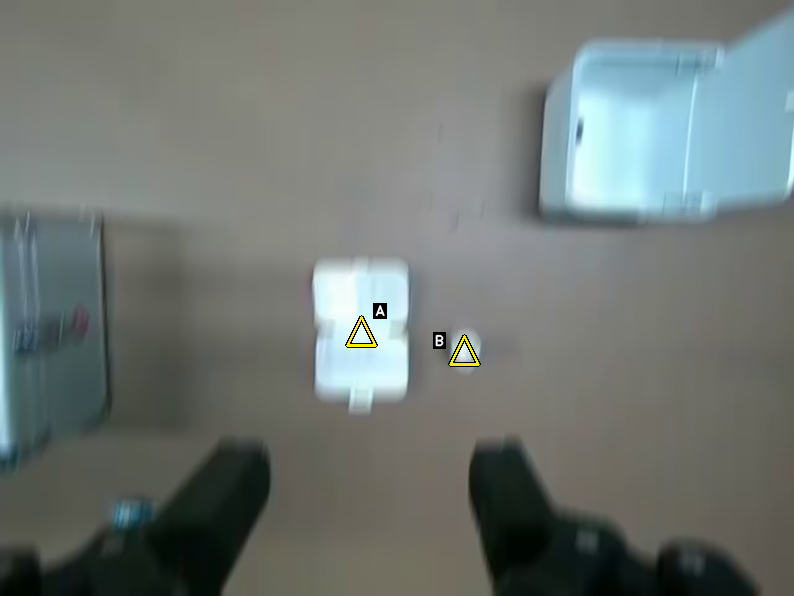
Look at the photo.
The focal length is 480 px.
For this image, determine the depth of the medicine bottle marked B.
Estimated at 53.9 cm.
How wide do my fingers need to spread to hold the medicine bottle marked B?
Around 3.8 cm across.
